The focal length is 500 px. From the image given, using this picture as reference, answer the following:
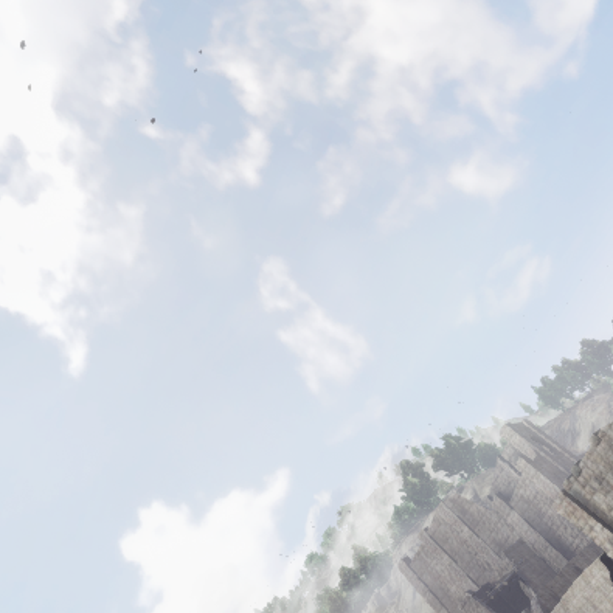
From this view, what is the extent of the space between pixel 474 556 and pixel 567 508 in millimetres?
31344

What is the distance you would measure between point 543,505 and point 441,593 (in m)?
16.2

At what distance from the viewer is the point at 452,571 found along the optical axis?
189ft

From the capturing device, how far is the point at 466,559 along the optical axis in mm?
57006

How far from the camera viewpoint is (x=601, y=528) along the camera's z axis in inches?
1100

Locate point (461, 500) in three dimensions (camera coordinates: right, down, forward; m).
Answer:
(16.56, 20.32, 57.43)

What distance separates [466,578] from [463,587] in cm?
141

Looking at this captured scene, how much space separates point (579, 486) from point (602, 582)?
5.13 metres

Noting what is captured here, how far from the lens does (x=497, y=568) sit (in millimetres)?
54416

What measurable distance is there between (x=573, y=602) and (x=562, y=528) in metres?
22.5

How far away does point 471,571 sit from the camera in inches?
2230

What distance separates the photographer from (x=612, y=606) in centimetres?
2888

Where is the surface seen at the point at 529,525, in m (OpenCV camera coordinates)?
(21.52, 20.67, 52.40)

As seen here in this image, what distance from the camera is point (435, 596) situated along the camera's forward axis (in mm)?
59147

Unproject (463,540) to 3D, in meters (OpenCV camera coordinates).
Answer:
(16.53, 24.39, 57.25)

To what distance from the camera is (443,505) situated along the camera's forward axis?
58.5 m

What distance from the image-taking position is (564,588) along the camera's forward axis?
37.3 metres
